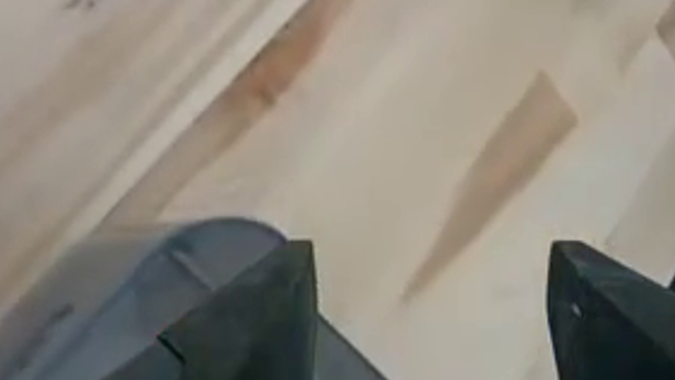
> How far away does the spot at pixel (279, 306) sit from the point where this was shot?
8.2 centimeters.
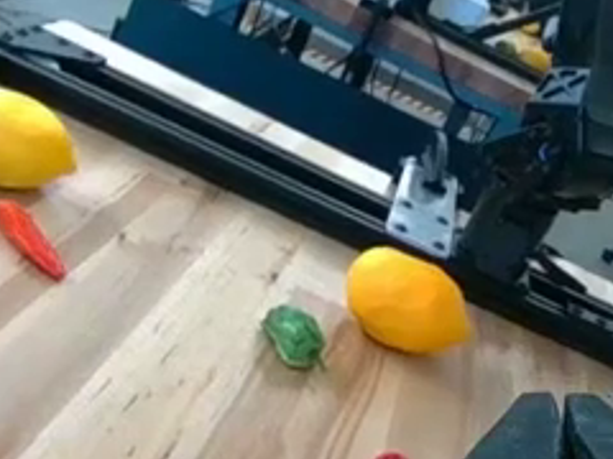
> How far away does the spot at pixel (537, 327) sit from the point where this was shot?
59.2 centimeters.
